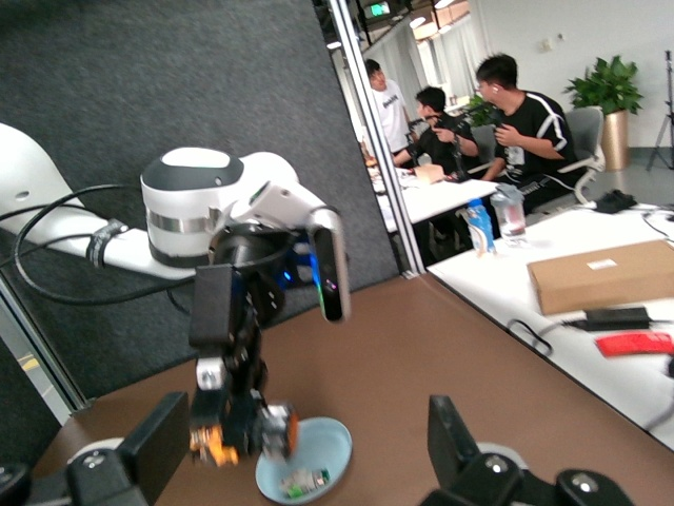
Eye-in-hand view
### From the switch seen at 277,430, how far is the spot at pixel 150,152?
A: 194 cm
B: 111 cm
B

### From the spot at pixel 628,448, how far is the spot at pixel 61,479?
A: 142 cm
B: 36 cm
C: 18 cm
D: 71 cm
D

### From the spot at pixel 98,479, how far is the spot at pixel 410,334?
A: 800 cm
B: 199 cm
C: 399 cm
D: 99 cm
D

